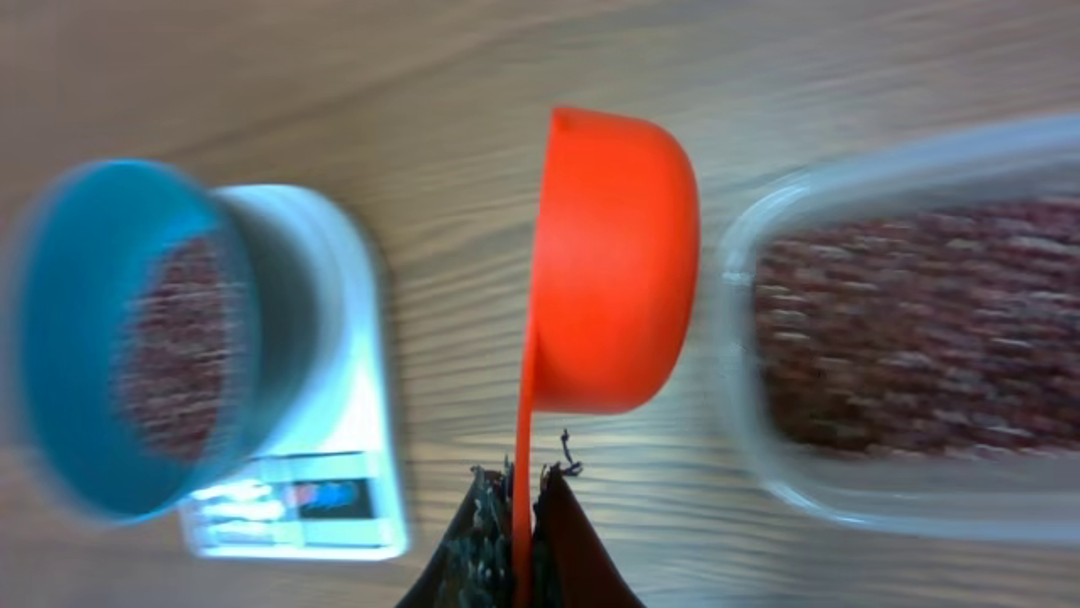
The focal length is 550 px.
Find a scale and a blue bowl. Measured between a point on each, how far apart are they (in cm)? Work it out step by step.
Scale: at (309, 505), depth ≈ 31.4 cm
Blue bowl: at (125, 208), depth ≈ 28.7 cm
Difference in the image plane ≈ 18.8 cm
Depth difference = 31.4 - 28.7 = 2.7 cm
Straight-line distance = √(difference in the image plane² + depth difference²) = √(18.8² + 2.7²) = 19.0 cm
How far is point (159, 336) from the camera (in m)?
0.307
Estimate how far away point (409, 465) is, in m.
0.312
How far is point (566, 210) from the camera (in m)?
0.094
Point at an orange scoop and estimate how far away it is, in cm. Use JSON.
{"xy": [616, 245], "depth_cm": 9.4}
